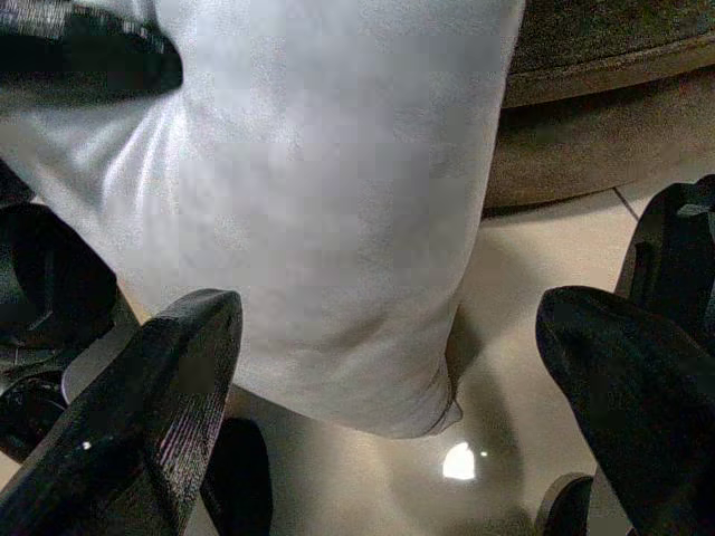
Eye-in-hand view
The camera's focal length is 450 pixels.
[INFO] the point at (282, 257) or the point at (438, 402) farther away: point at (438, 402)
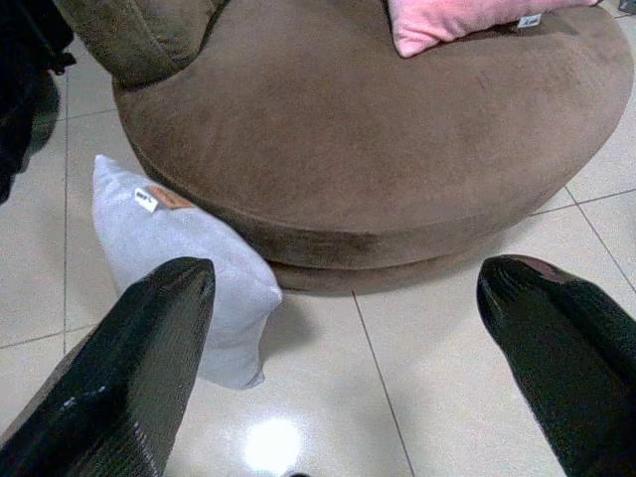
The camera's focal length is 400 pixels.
[INFO] the point at (123, 336) or the point at (549, 267) farther away: point at (549, 267)
